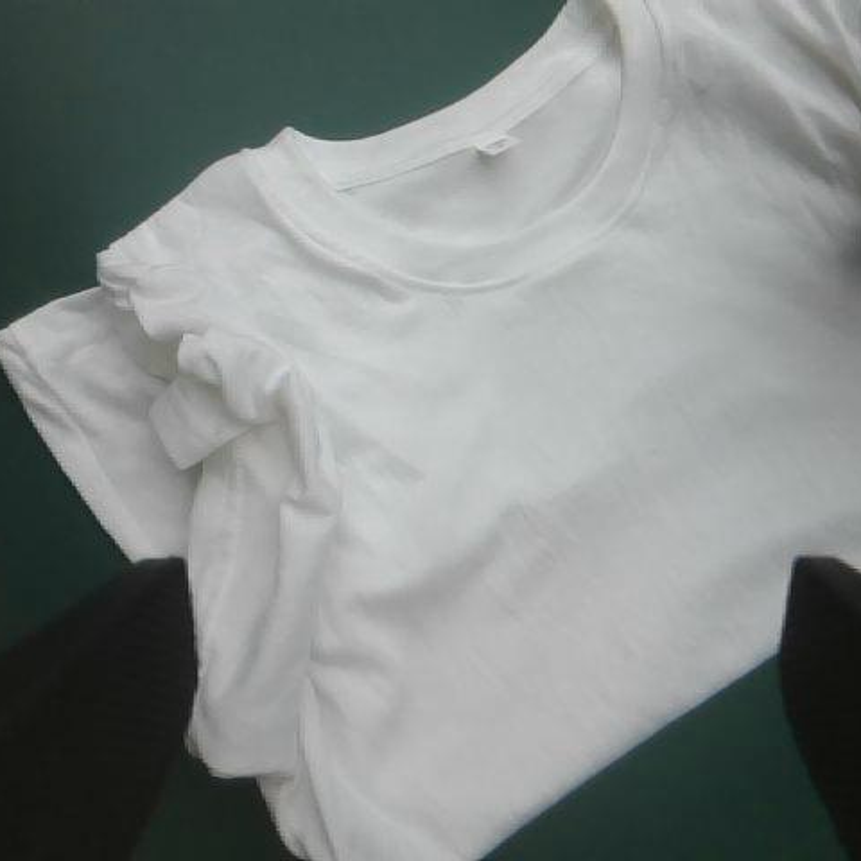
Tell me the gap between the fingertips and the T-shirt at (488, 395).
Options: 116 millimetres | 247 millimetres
247 millimetres
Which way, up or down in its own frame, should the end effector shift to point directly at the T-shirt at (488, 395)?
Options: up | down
down
